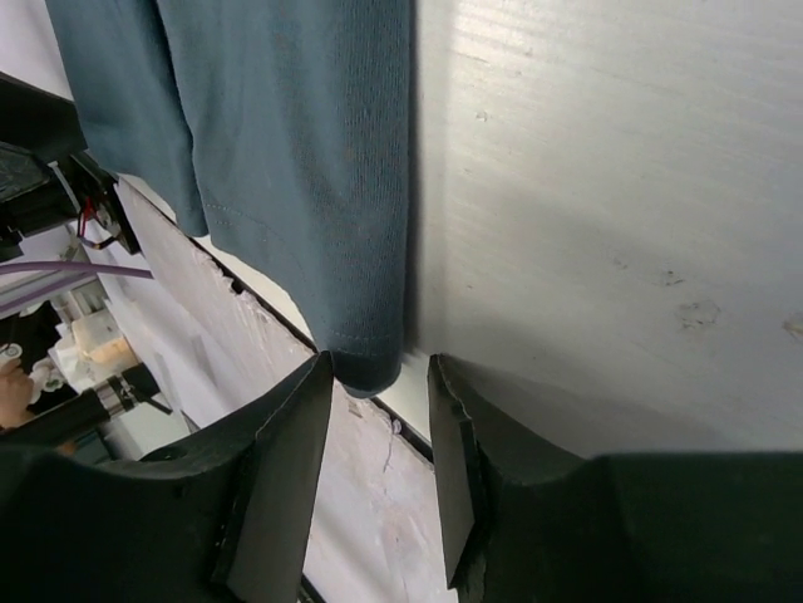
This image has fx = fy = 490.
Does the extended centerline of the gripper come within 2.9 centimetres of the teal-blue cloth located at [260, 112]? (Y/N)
N.
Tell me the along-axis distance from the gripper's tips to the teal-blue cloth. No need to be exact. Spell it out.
Five centimetres.
